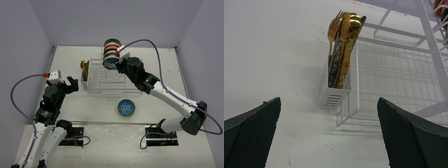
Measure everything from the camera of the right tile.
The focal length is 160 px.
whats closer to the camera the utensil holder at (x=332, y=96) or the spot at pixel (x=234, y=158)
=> spot at pixel (x=234, y=158)
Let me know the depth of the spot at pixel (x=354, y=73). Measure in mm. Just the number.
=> 481
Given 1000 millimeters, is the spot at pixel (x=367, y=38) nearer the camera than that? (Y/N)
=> Y
